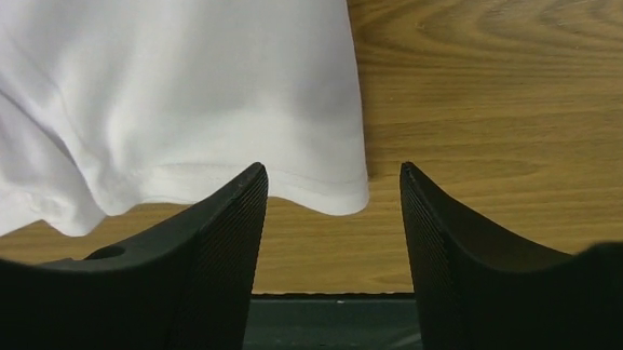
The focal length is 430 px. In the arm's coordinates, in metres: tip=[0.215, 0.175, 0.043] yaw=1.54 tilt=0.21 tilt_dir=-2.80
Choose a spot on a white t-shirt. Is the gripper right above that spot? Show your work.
White t-shirt: at (176, 41)
Where the gripper would land: (338, 122)
Error right in the image ~ -0.055 m
Error up in the image ~ 0.037 m
Image right, in the arm's axes = (cos(yaw), sin(yaw)) = (cos(1.54), sin(1.54)) = (0.031, 1.000)
Image up, in the arm's axes = (-sin(yaw), cos(yaw)) = (-1.000, 0.031)
Move = error right * image right + error up * image up = -0.055 * (0.031, 1.000) + 0.037 * (-1.000, 0.031) = (-0.039, -0.054) m
New position = tip + move = (0.215, 0.175) + (-0.039, -0.054) = (0.176, 0.121) m
Length of the move = sqrt((-0.039)**2 + (-0.054)**2) = 0.067 m
Lined up (within 0.02 m)? 0.067 >= 0.02, so no
